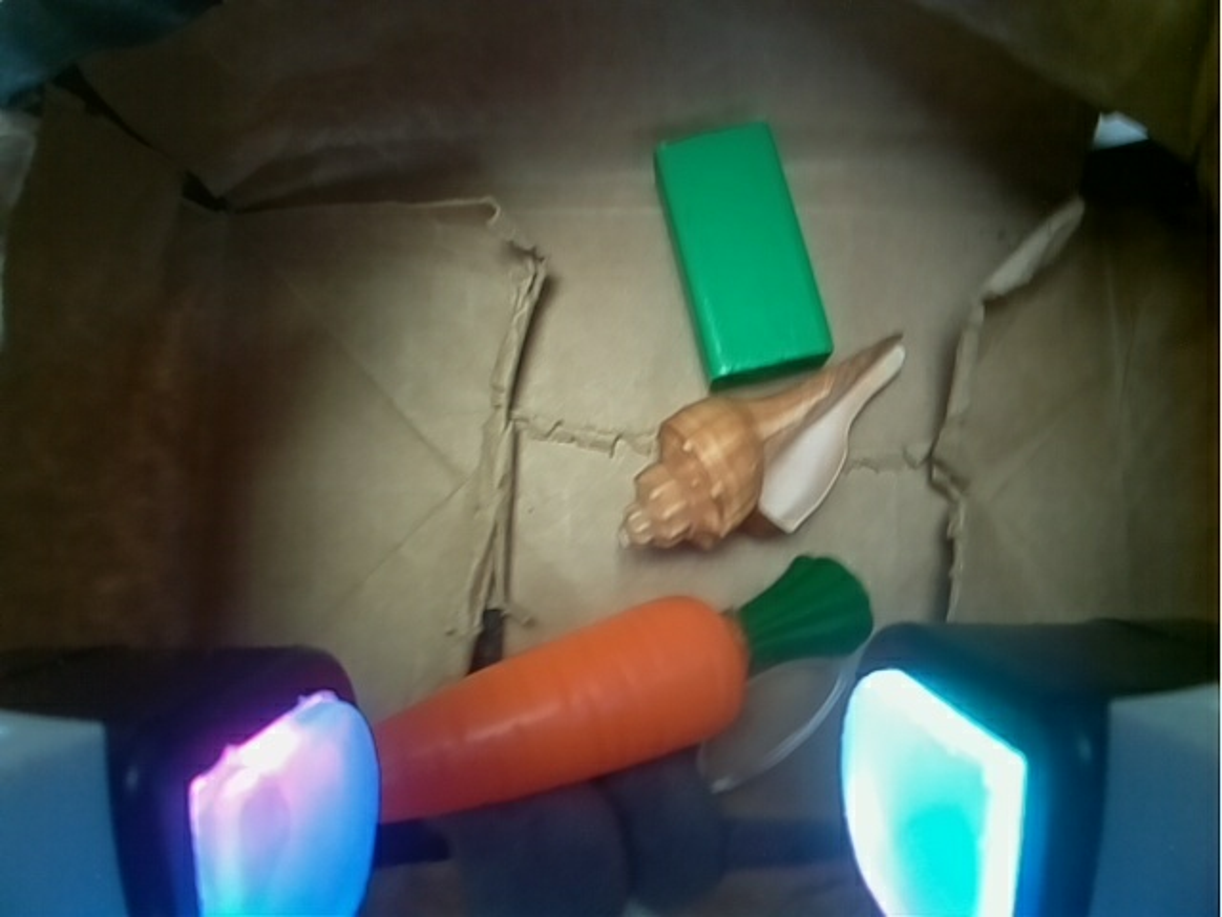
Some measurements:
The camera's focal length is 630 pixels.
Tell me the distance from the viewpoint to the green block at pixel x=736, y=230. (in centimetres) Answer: Roughly 15.0 centimetres.
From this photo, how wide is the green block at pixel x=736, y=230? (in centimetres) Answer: Roughly 3.0 centimetres.
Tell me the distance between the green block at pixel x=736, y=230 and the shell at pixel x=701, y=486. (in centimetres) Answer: Roughly 6.6 centimetres.
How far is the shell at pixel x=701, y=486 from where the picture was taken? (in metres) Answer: Roughly 0.127 metres.
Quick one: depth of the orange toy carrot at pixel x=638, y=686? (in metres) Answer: Roughly 0.117 metres.
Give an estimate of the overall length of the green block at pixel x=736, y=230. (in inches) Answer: Roughly 2.4 inches.
